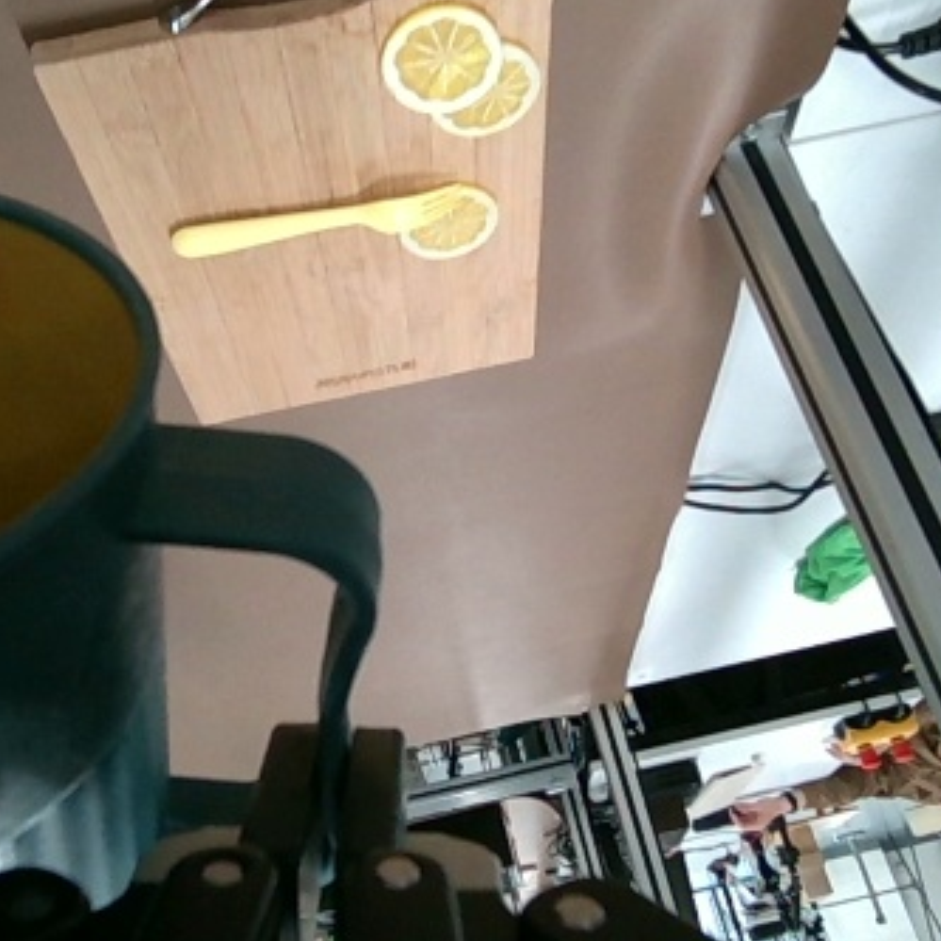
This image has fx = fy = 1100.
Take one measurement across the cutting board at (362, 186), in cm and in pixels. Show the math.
True size ≈ 23.4 cm
Edge pixels: (112, 234), (540, 152)
Size in pixels = sqrt((540 - 112)^2 + (234 - 152)^2) = 436 px
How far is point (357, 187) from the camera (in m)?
0.589
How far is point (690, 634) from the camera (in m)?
1.515
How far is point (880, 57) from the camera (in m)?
0.561
